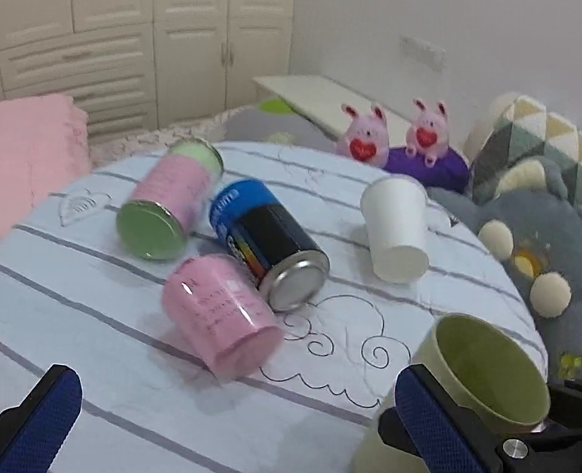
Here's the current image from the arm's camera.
Quick one: depth of the surface at (124, 342)?

25.5 centimeters.

How far is the pink cup at (220, 316) away from the white paper cup at (396, 229)?

18.0 centimeters.

I'd like to know which is nearer the camera: the pink cup at (220, 316) or the white paper cup at (396, 229).

The pink cup.

The surface at (306, 139) — depth?

122.9 centimeters.

The surface at (146, 124) closer than 130 centimeters to the lens?

No.

How far is the surface at (206, 338) from me, looking through this camera?

22.5 centimeters.

